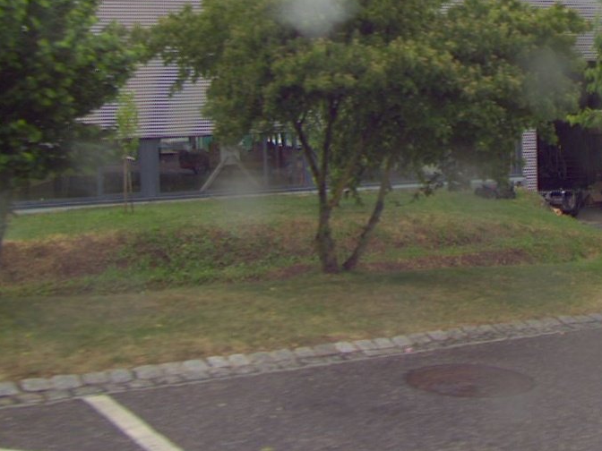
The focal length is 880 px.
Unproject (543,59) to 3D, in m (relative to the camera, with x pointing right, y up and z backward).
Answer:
(2.26, 1.49, -8.04)

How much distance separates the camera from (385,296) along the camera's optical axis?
8.10 metres

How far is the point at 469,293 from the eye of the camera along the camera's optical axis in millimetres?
8293

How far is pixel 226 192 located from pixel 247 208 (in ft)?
9.78

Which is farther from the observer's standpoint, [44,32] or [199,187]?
[199,187]

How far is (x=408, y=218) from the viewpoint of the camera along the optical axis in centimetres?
1681

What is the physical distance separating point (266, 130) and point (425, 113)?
1.70 meters

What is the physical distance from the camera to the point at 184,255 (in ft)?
48.6

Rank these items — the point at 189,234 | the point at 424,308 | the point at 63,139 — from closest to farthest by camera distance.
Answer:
the point at 424,308 < the point at 63,139 < the point at 189,234

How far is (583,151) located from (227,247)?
22.7 meters

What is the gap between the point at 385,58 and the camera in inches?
295

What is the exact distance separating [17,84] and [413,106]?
351 cm

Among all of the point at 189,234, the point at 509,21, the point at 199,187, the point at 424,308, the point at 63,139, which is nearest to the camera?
the point at 424,308

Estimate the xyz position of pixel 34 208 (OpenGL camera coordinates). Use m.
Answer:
(-5.17, 0.34, -17.38)

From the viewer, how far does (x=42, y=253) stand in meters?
14.4

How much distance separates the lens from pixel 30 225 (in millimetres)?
15152

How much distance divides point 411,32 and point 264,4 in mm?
1409

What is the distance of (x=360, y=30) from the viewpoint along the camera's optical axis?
810 cm

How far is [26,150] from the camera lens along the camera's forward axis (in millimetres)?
7590

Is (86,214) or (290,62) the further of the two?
(86,214)

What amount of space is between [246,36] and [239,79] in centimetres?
41

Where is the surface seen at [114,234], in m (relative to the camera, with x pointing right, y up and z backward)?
(-3.12, -0.12, -14.99)

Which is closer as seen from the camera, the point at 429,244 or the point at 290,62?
the point at 290,62
